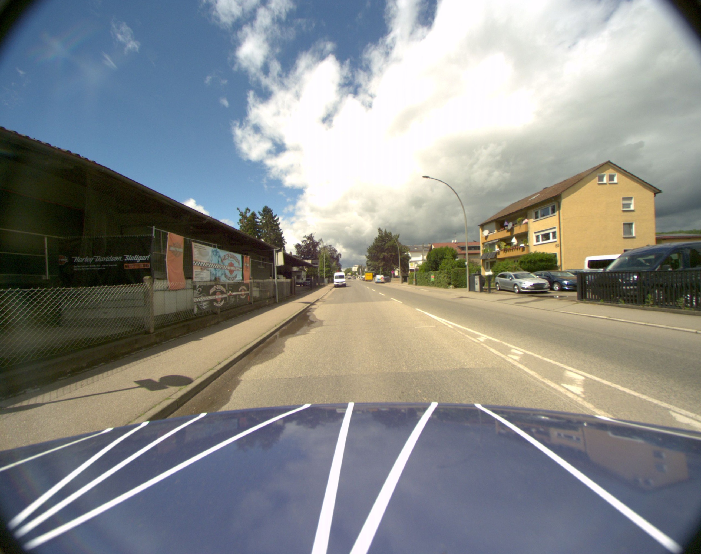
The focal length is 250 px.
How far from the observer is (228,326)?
8355 mm

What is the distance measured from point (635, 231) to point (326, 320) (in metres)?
34.5

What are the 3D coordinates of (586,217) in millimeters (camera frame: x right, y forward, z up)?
(23893, 25090, 6322)

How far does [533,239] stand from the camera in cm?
2916

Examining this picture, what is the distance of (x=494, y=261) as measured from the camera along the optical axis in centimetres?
3910

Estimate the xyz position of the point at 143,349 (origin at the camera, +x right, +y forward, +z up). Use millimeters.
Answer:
(-4447, 5243, -1479)

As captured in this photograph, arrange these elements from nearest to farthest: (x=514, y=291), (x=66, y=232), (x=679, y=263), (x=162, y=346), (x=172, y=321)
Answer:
(x=162, y=346) → (x=172, y=321) → (x=66, y=232) → (x=679, y=263) → (x=514, y=291)

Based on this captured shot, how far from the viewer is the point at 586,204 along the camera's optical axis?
25072 millimetres

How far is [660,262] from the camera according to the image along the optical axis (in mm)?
9806

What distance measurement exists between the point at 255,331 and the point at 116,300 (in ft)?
12.4

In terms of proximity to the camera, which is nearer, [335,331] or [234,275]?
[335,331]

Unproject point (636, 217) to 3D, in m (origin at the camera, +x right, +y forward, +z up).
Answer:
(29.16, 25.26, 6.43)

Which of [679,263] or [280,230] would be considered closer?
[679,263]

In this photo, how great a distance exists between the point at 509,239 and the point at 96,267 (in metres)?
41.4

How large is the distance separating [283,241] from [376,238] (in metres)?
29.0

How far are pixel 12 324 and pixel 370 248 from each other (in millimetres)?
53797

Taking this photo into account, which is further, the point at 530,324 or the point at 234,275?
the point at 234,275

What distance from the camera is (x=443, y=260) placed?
27.8 m

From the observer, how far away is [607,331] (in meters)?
6.87

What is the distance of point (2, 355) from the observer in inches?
192

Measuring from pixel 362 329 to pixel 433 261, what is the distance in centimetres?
2302

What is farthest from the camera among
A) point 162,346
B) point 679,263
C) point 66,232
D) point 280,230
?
point 280,230

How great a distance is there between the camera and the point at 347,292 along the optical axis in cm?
2632
